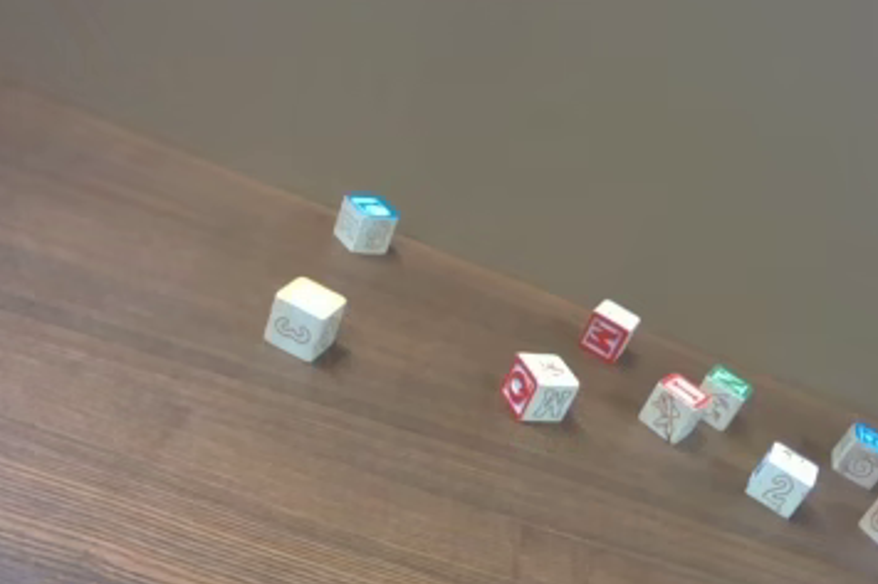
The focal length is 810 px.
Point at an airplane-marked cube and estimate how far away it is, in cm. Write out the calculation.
Pixel: (307, 305)
Opposite edges: (287, 352), (320, 285)
Size in pixels = √((320 − 287)² + (352 − 285)²) = 75 px
Physical size ≈ 4.0 cm
Distance = focal length × physical size ÷ size in pixels = 810 × 4.0 ÷ 75 = 43.2 cm
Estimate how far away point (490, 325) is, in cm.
55.5
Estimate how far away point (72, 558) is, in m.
0.280
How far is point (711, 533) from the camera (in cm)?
44.8
